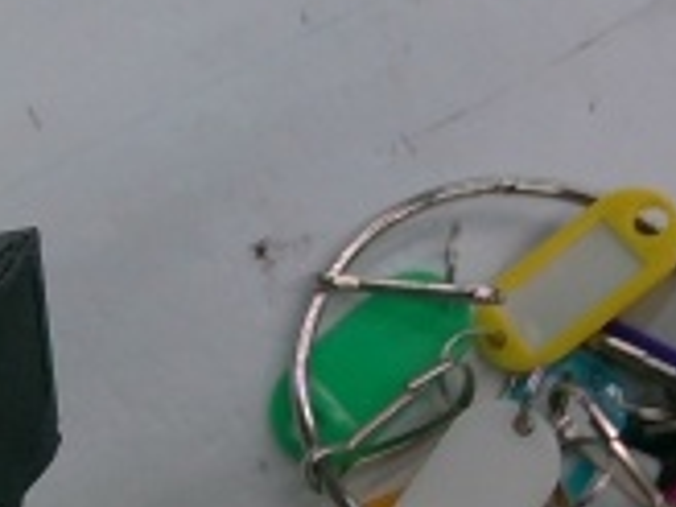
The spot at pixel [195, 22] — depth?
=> 20.3 cm
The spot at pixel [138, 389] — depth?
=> 17.5 cm
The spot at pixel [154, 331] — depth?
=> 17.9 cm
